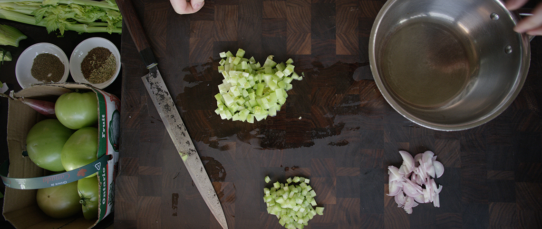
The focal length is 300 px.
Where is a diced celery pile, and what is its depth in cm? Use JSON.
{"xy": [252, 87], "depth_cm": 42.7}
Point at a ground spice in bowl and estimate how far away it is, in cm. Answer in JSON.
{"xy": [99, 65], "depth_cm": 45.5}
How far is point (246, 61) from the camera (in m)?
0.429
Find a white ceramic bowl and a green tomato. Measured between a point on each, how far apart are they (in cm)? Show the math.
White ceramic bowl: pixel (29, 62), depth ≈ 46.3 cm
Green tomato: pixel (47, 144), depth ≈ 38.7 cm
Gap in the image plane ≈ 14.7 cm
Depth gap = 46.3 - 38.7 = 7.6 cm
Distance = sqrt(gap in the image plane^2 + depth gap^2) = sqrt(14.7^2 + 7.6^2) = 16.5 cm
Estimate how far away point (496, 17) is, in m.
0.383
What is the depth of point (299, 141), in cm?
43.2
